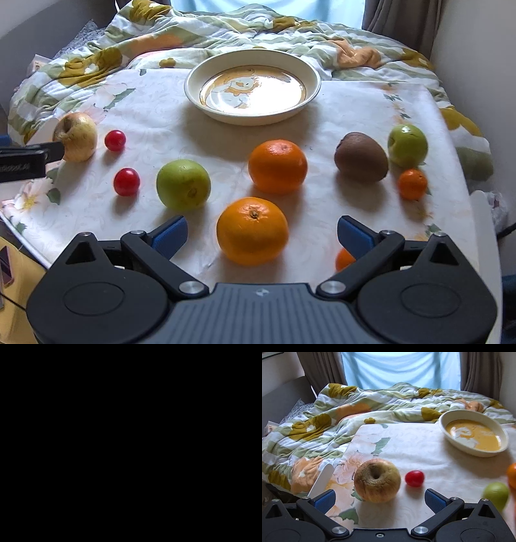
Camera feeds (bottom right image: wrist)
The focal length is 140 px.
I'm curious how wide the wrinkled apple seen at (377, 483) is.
6.9 centimeters
